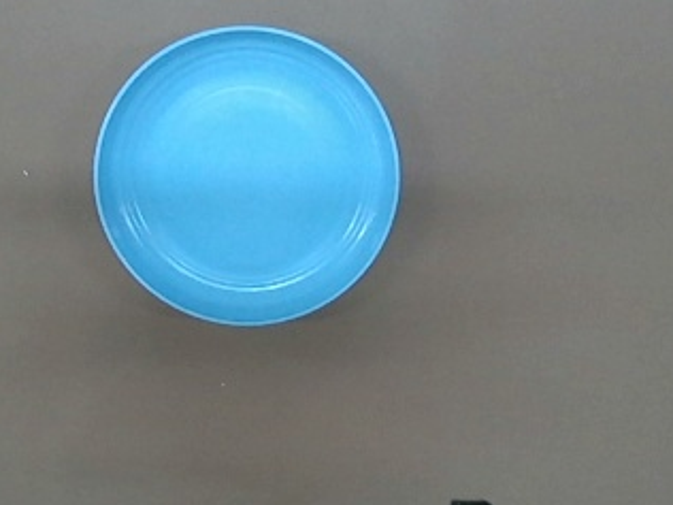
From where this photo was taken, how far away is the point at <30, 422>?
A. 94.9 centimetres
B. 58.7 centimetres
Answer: B
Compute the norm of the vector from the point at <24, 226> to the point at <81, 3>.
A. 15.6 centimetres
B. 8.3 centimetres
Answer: A
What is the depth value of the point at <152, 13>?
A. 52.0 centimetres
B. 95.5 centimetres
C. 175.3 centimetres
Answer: A
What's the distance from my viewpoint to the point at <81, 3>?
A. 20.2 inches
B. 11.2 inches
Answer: A
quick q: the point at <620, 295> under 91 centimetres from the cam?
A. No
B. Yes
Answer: B
